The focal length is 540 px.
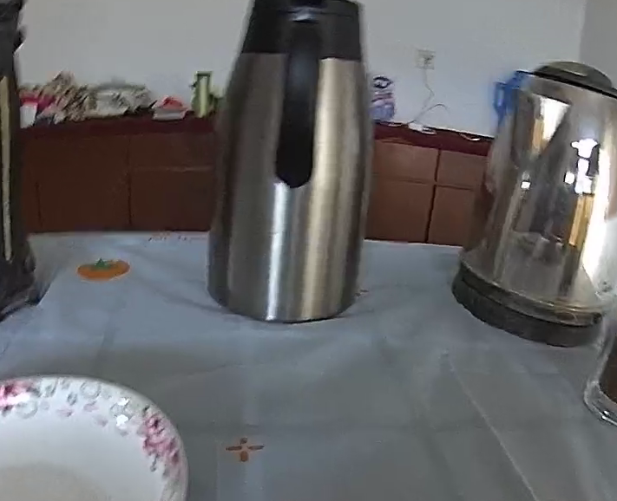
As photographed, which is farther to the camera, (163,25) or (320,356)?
(163,25)

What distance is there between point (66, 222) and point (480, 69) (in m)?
1.975

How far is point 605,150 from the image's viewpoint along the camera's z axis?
0.406 meters

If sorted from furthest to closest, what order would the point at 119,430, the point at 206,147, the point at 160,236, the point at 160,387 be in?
the point at 206,147 → the point at 160,236 → the point at 160,387 → the point at 119,430

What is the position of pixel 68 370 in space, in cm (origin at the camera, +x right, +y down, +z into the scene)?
(-16.5, 7.5, 33.2)

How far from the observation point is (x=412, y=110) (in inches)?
96.00

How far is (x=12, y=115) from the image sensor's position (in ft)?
1.140

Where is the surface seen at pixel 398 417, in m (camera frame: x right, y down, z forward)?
(0.056, 0.102, 0.315)

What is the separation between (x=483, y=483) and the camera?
0.262 metres

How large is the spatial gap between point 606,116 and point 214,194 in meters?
0.337

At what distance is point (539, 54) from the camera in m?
2.378

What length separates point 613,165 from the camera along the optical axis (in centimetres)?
40.9

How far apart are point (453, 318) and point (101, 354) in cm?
29.6

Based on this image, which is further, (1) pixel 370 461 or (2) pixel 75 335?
(2) pixel 75 335

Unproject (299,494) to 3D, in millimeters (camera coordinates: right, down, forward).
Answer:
(-5, 121, 247)

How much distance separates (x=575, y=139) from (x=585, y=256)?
0.103 metres

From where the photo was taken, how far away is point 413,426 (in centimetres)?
30.7

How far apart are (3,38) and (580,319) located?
0.525 metres

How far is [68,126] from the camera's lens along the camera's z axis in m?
1.961

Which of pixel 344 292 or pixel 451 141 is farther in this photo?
pixel 451 141

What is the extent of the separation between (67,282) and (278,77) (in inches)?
10.52

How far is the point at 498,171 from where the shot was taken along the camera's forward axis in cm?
46.1

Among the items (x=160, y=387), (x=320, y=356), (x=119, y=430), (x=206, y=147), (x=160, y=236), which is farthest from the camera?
(x=206, y=147)
